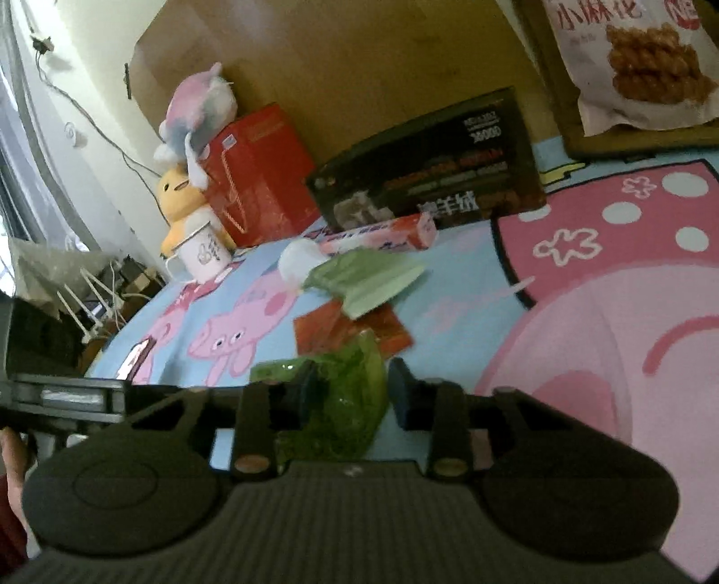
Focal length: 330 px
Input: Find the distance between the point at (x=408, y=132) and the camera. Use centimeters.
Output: 22 centimeters
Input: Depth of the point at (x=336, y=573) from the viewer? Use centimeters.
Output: 3 centimeters
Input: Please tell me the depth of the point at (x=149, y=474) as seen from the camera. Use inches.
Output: 2 inches
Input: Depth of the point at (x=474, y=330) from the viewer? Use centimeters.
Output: 15 centimeters
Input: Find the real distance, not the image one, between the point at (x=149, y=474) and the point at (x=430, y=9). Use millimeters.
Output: 449 millimeters
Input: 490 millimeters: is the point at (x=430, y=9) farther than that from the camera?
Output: no
